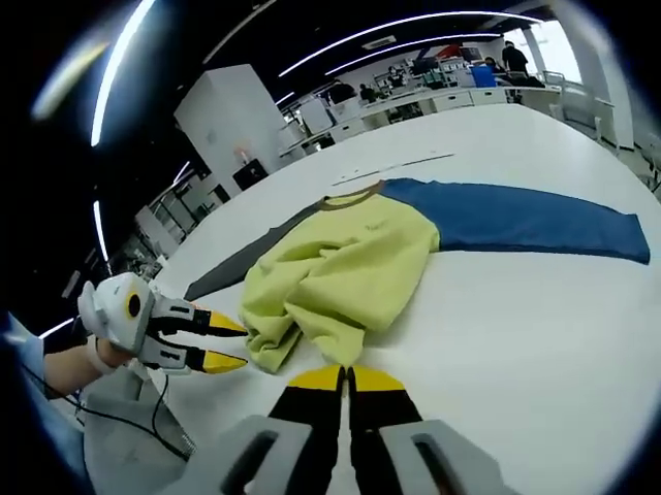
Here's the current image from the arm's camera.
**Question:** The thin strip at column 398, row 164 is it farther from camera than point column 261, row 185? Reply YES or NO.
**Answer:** NO

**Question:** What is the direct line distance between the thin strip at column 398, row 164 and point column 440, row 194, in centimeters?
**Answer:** About 19.1 centimetres

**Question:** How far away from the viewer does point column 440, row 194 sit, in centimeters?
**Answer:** About 27.7 centimetres

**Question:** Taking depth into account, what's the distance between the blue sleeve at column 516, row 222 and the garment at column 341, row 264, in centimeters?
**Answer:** About 20.0 centimetres

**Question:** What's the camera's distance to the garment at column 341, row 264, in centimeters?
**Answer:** About 19.6 centimetres

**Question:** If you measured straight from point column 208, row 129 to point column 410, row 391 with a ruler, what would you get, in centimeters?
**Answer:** About 334.2 centimetres

